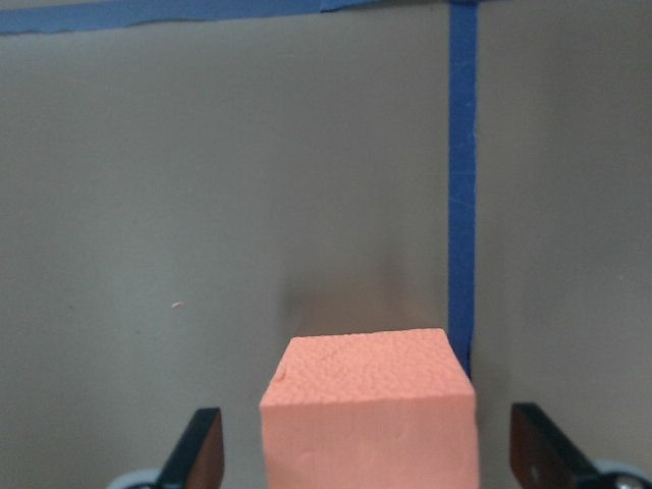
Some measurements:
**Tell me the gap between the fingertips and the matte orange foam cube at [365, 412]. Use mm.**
38

